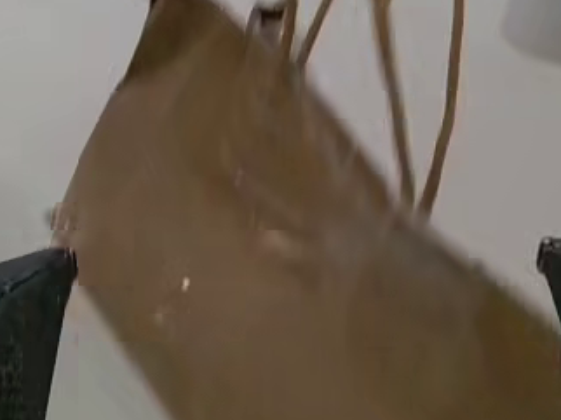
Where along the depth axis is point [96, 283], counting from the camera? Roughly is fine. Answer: 280 mm
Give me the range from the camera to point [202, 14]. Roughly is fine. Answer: 259 mm
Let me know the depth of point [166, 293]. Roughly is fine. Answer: 260 mm
